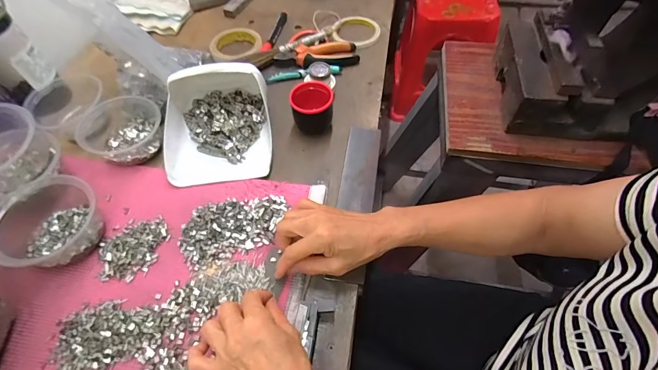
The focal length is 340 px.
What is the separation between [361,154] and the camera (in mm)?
511

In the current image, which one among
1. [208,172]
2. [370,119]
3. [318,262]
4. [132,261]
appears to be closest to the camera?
[318,262]

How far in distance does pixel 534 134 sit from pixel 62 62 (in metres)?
0.870

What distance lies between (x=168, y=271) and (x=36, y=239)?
0.176 m

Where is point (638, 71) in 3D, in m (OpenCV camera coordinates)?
(0.456, -0.168, 0.501)

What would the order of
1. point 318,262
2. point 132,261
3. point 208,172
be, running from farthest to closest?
point 208,172, point 132,261, point 318,262

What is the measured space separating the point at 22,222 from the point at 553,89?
0.764m

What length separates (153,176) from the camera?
49.7cm

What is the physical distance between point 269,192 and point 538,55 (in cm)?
49.1

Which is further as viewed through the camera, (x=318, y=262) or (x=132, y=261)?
(x=132, y=261)

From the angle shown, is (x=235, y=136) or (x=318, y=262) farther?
(x=235, y=136)

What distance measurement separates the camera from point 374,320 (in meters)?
0.549

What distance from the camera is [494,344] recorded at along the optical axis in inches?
20.67

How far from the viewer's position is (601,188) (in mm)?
350

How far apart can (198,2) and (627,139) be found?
0.853m

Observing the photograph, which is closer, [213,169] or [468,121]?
[213,169]

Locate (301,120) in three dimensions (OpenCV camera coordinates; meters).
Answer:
(-0.043, -0.101, 0.533)

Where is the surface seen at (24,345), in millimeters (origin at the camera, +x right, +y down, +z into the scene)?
(-335, 176, 374)

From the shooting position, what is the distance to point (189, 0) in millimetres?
742

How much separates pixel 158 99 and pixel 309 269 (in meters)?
0.373

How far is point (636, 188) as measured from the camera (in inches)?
11.74

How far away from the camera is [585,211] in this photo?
0.347 metres

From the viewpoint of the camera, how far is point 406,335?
0.543 metres
